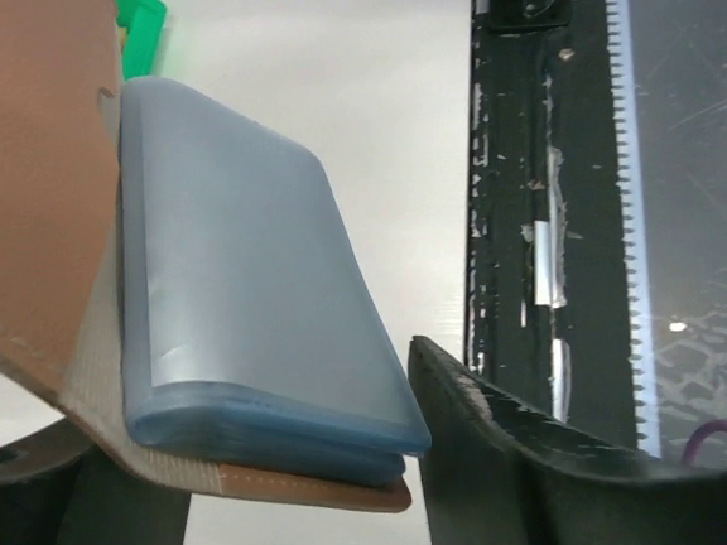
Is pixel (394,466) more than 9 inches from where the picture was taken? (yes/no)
no
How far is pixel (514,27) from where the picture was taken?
19.9 inches
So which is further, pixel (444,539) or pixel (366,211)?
pixel (366,211)
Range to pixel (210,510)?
16.0 inches
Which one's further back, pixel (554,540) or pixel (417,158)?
pixel (417,158)
